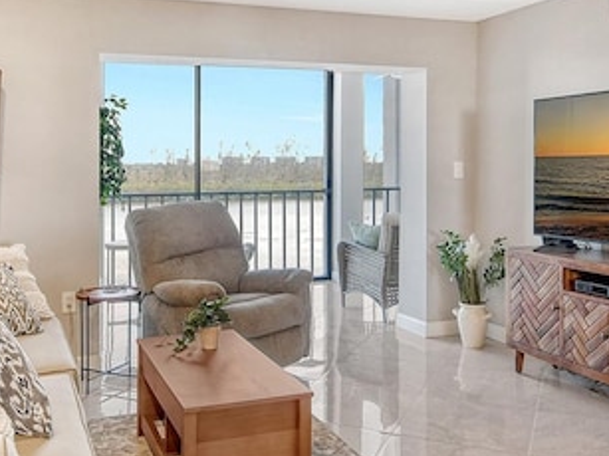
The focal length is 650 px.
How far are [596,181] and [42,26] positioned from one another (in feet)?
11.1

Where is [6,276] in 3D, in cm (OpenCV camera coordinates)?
(-146, 24, 307)

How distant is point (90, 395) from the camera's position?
3.60 metres

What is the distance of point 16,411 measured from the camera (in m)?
1.92

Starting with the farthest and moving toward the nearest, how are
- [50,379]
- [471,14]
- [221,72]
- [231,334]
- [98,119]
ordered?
1. [221,72]
2. [471,14]
3. [98,119]
4. [231,334]
5. [50,379]

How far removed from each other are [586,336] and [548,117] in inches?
52.2

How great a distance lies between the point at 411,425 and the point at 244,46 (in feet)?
8.35

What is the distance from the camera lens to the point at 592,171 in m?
3.85

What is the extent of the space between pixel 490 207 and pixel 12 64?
11.2ft

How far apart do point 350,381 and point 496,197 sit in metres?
1.82

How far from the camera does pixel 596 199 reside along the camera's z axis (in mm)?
3854

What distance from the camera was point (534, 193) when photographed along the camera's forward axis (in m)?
4.29

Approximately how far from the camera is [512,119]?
15.4 feet

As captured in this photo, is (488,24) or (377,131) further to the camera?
(377,131)

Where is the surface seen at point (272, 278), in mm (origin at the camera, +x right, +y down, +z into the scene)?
(-208, 308, 4046)

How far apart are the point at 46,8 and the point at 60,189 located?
3.62ft

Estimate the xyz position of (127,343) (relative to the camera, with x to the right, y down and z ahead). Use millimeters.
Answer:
(-1286, 834, 4649)

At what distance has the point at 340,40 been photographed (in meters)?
4.55

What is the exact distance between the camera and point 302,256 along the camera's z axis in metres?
7.16

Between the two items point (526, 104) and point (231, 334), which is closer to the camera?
point (231, 334)

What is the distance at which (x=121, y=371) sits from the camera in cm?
402

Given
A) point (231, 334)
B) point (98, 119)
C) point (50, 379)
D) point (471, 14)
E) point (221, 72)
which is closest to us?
point (50, 379)

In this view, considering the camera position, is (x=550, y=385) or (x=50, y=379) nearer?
(x=50, y=379)
